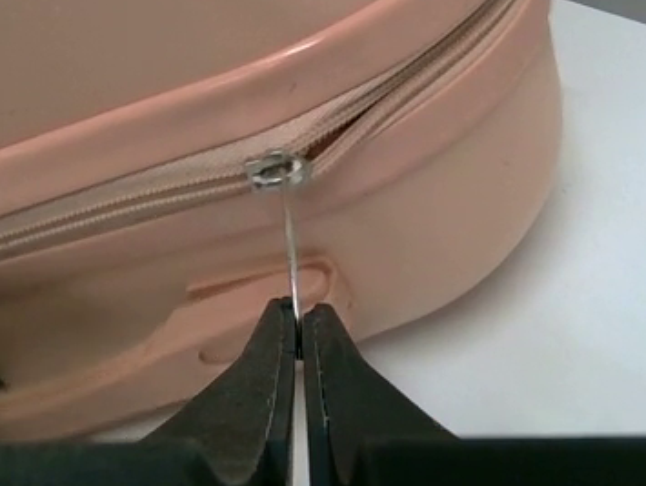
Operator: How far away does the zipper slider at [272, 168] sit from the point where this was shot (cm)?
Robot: Around 16.2 centimetres.
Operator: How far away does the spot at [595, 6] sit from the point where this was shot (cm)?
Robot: Around 36.9 centimetres.
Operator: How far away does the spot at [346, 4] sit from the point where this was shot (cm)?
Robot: Around 14.9 centimetres.
